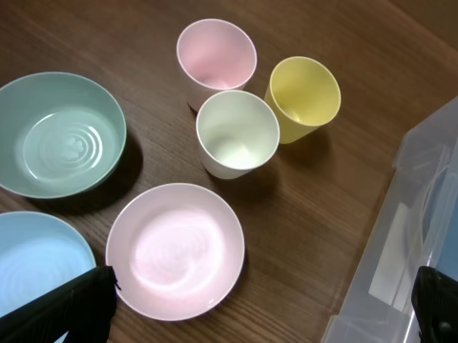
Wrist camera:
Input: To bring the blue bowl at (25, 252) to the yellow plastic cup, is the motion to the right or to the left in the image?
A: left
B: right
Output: B
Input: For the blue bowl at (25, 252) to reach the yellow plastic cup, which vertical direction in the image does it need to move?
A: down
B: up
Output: B
